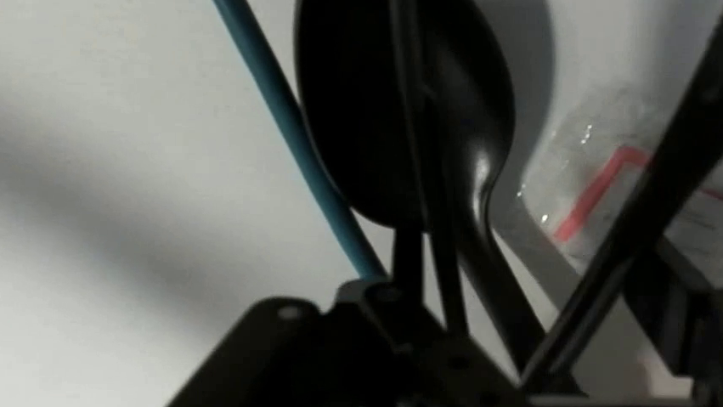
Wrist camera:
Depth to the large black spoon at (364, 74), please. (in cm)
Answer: 17.6cm
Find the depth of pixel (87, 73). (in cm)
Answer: 20.9cm
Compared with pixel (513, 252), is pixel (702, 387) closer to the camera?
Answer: yes
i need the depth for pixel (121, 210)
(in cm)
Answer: 23.3cm
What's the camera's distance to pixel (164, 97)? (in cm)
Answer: 21.3cm
